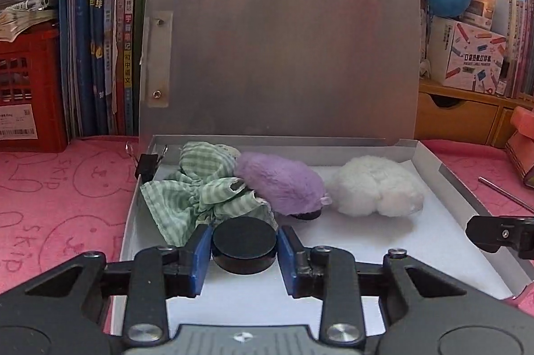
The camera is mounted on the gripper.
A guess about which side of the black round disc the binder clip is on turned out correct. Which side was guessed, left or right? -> left
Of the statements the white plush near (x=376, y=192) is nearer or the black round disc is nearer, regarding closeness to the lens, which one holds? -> the black round disc is nearer
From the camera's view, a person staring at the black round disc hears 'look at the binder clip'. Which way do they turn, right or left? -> left
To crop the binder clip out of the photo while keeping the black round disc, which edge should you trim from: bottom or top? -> top
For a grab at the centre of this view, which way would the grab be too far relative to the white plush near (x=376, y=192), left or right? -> left
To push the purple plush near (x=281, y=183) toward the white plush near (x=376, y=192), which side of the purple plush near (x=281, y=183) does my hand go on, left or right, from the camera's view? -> left
